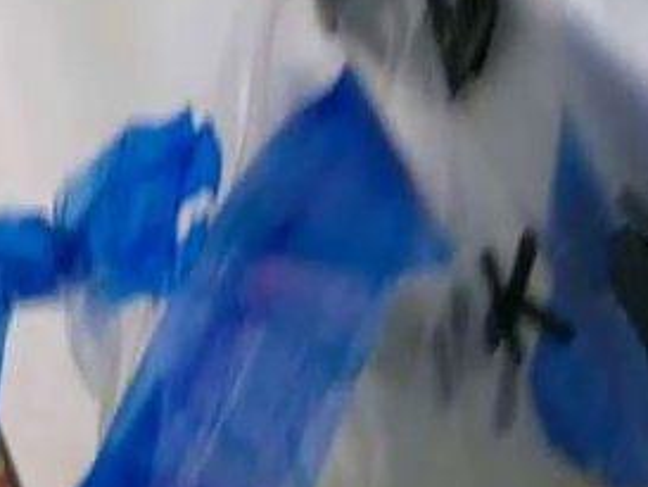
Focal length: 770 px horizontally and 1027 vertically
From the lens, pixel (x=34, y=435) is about 0.804 metres away.
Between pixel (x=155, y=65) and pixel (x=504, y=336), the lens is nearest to pixel (x=504, y=336).
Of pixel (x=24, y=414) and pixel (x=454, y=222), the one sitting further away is pixel (x=24, y=414).
